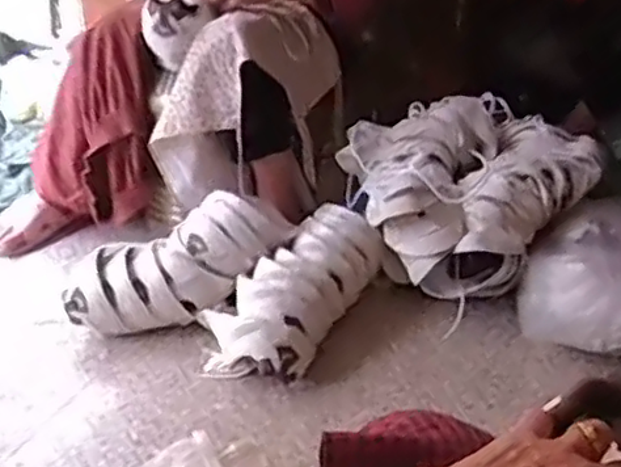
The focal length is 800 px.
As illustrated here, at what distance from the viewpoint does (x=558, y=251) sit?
51.52 inches

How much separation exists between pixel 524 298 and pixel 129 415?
659mm

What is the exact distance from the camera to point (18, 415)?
1.169 metres

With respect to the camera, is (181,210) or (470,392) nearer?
(470,392)

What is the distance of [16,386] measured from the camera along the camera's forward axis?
4.019 ft

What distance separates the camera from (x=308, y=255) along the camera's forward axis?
4.376 feet

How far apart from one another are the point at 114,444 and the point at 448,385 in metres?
0.497

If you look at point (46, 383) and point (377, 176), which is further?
point (377, 176)

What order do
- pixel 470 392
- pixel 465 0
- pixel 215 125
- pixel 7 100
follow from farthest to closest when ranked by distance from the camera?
1. pixel 465 0
2. pixel 7 100
3. pixel 215 125
4. pixel 470 392

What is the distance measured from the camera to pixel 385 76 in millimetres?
1771

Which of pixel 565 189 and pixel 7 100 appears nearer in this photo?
pixel 565 189

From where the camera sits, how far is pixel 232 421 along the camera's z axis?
1.154 m

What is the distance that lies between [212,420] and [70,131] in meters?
0.623

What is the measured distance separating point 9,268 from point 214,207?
0.435 m

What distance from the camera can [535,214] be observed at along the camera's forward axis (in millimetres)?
1315

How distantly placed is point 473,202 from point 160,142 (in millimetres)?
546

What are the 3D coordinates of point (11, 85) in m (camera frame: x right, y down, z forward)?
(-0.633, -0.313, 1.809)

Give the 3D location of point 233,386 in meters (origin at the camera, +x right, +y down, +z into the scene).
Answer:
(-0.114, 0.231, 1.222)

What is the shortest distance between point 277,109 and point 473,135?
0.348 metres

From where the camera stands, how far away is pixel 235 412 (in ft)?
3.847

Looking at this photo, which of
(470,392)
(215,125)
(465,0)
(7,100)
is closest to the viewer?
(470,392)

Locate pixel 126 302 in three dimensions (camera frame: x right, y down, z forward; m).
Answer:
(-0.283, 0.108, 1.284)

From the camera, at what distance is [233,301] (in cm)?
128.1
